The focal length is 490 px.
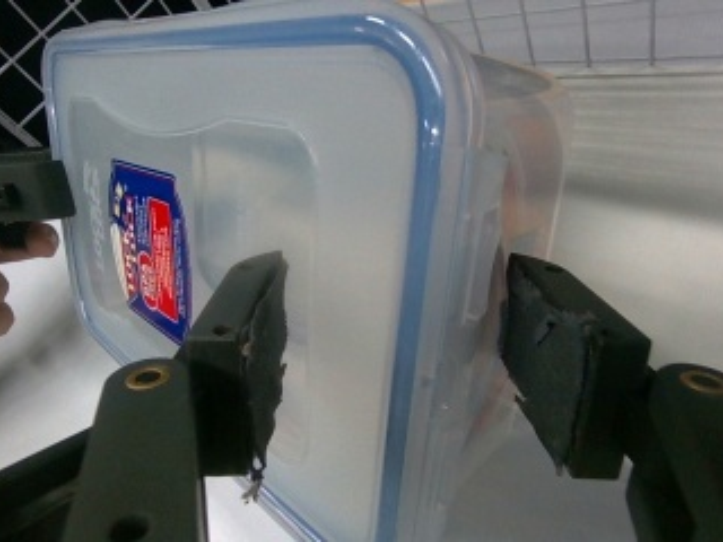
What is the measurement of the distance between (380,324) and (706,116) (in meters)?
0.17

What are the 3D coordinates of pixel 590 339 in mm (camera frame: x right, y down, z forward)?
(33, 10, 71)

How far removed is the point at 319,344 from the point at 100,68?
0.14 meters

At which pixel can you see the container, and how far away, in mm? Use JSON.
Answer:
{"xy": [299, 147], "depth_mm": 91}

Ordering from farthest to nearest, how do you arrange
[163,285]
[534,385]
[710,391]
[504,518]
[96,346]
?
[96,346] > [163,285] > [504,518] > [534,385] > [710,391]

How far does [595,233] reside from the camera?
17.5 cm

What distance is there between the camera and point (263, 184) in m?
0.10

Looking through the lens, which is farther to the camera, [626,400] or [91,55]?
[91,55]

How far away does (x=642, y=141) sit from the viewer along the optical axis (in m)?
0.19

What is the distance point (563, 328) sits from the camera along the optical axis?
7.7cm

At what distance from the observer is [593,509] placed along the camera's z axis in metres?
0.14

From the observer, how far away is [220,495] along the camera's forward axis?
0.19 meters

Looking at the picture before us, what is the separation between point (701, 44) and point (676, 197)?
0.282 feet

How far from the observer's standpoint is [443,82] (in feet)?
0.23

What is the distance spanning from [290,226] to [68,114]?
14.9 cm

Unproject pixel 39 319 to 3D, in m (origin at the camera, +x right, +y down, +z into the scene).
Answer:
(-0.226, 0.034, 0.334)

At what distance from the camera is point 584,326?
0.240 feet

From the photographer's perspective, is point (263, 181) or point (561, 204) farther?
point (561, 204)
